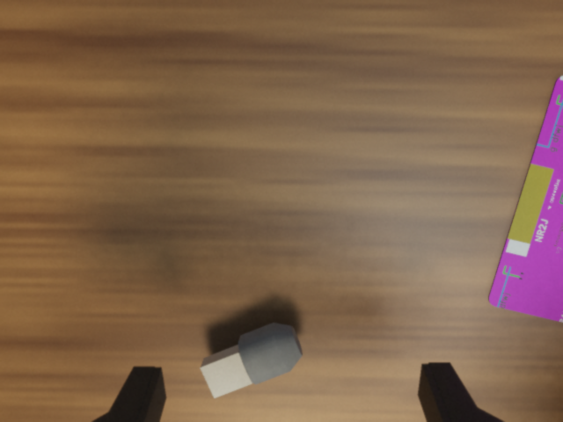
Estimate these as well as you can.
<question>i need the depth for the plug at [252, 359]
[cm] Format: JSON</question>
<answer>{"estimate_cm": 16.7}</answer>
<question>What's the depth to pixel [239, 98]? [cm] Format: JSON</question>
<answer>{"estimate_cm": 17.1}</answer>
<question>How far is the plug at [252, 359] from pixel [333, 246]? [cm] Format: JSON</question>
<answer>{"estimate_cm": 4.9}</answer>
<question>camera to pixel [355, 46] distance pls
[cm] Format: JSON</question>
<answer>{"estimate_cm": 16.8}</answer>
